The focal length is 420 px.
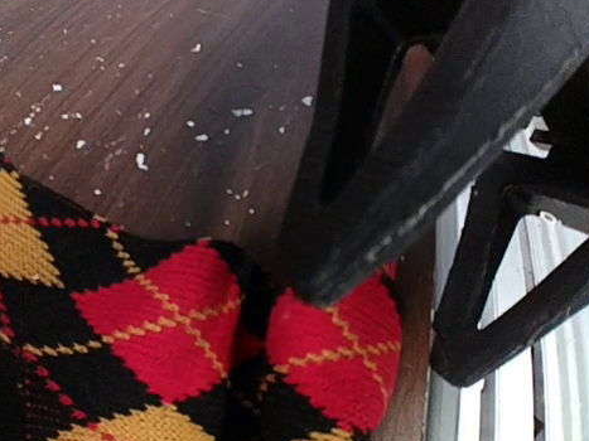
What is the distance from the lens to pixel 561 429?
132mm

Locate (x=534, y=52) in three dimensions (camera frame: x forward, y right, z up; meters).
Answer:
(0.049, 0.033, 0.024)

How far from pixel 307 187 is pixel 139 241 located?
50 mm

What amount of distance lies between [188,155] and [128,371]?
0.075 m

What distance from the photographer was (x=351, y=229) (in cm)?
6.3

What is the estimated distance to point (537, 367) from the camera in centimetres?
14.6

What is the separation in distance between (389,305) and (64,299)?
77 millimetres

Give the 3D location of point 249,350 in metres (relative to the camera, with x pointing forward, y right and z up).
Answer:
(0.097, -0.011, -0.031)

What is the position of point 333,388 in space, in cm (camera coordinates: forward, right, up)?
(7.8, 0.7, -3.3)

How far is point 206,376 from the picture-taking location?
9.0 cm

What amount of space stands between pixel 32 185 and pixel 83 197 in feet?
0.057

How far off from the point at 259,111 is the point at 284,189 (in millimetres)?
37

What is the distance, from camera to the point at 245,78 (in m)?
0.168

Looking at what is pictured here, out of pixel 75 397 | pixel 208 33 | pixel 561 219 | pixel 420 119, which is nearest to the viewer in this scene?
pixel 420 119

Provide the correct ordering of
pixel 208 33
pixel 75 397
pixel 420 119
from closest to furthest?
pixel 420 119
pixel 75 397
pixel 208 33

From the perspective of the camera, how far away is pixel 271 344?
0.284 feet

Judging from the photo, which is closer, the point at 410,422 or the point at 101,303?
the point at 101,303

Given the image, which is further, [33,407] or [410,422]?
[410,422]

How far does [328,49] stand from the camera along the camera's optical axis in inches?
3.36

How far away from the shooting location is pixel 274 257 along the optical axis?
0.129 m

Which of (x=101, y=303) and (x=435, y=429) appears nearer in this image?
(x=101, y=303)

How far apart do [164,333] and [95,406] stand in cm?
2.3

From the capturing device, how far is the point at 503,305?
0.510ft
